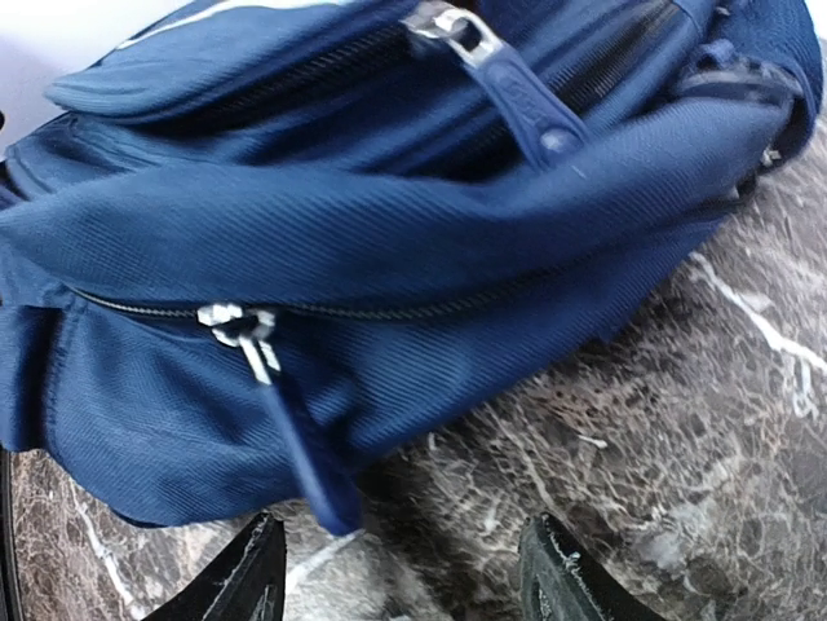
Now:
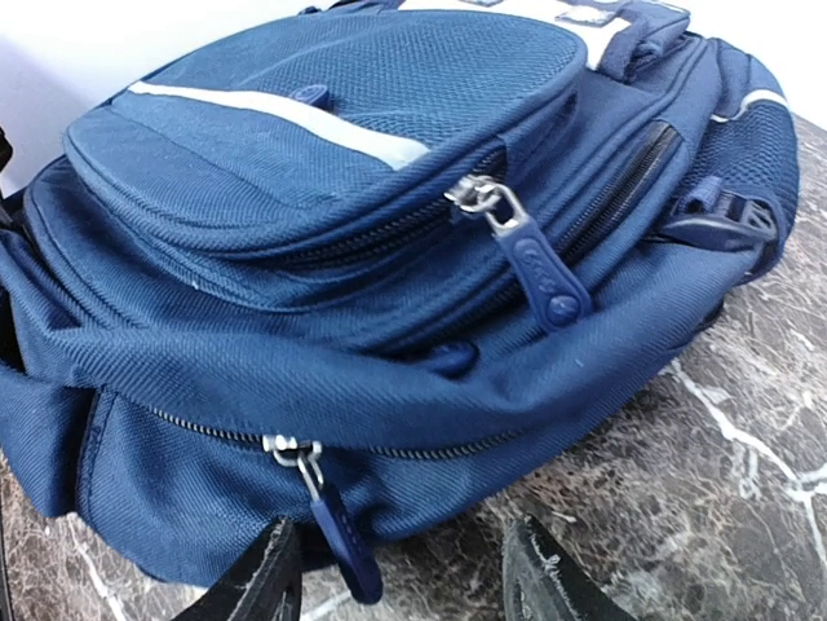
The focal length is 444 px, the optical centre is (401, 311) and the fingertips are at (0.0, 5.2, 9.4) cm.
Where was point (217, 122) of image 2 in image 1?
[184, 34]
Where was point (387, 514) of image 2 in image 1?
[365, 420]
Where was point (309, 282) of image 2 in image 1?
[257, 133]
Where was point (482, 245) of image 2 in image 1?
[454, 88]
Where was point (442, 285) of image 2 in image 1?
[410, 124]
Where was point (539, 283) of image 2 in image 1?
[525, 115]
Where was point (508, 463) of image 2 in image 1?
[517, 351]
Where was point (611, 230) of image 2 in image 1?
[614, 86]
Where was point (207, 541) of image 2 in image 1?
[161, 464]
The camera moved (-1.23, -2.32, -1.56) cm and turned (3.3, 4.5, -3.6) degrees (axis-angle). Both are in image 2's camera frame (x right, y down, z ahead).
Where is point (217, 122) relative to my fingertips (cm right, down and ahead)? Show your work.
In image 1: (184, 34)
Lens distortion: too large to triangulate
Depth ≈ 11.9 cm
Right of the camera ≈ -5.6 cm
Down from the camera ≈ -5.8 cm
From the fingertips = (right, down, depth) − fingertips = (-5.6, -5.8, 11.9) − (0.0, 5.2, 9.4) = (-5.6, -11.0, 2.5) cm
Would closing now pinch that exact spot? no
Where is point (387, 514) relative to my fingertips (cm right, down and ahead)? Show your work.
In image 1: (365, 420)
Lens distortion: too large to triangulate
Depth ≈ 10.1 cm
Right of the camera ≈ -0.3 cm
Down from the camera ≈ 5.0 cm
From the fingertips = (right, down, depth) − fingertips = (-0.3, 5.0, 10.1) − (0.0, 5.2, 9.4) = (-0.3, -0.2, 0.7) cm
Would closing now pinch that exact spot? maybe
